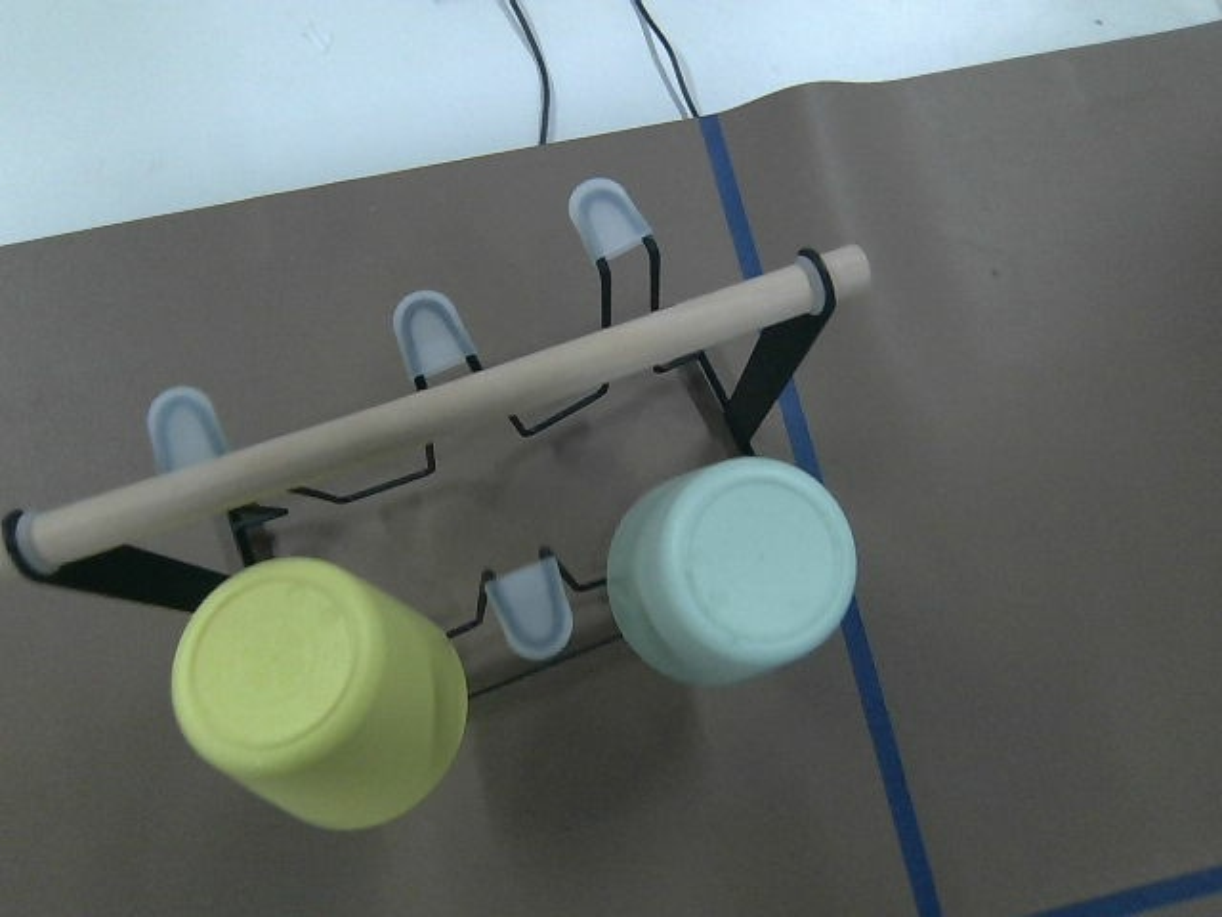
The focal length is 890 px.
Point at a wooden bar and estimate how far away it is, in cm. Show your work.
Pixel: (438, 409)
Endpoints: (19, 548), (818, 286)
Size in the image = √((818 - 19)² + (548 - 286)²) = 841 px
True size ≈ 22.2 cm
Depth = focal length · true size / size in the image = 890 · 22.2 / 841 = 23.5 cm
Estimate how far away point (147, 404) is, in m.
0.423
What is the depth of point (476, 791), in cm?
38.4
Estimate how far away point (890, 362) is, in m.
0.432
